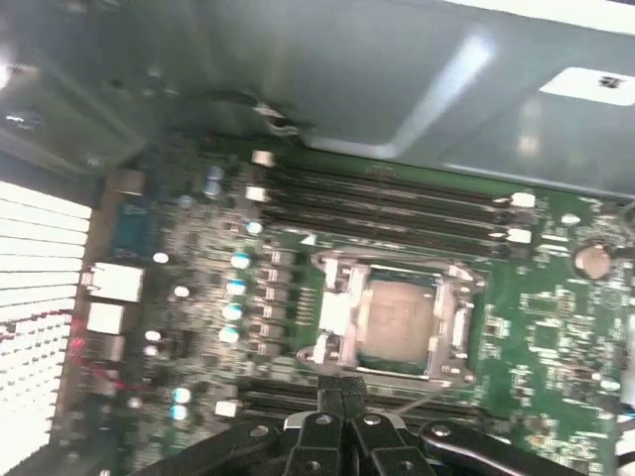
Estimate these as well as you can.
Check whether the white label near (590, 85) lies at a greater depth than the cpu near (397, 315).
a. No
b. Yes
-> a.
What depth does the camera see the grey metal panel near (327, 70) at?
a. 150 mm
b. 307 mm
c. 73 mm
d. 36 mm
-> a.
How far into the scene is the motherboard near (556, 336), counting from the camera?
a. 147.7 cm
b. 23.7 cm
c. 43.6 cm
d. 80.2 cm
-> b.
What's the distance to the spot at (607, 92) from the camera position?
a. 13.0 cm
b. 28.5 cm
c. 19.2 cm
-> a.
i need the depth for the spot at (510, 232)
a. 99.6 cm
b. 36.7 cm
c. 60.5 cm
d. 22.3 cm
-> d.
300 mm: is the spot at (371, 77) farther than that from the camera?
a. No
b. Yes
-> a.
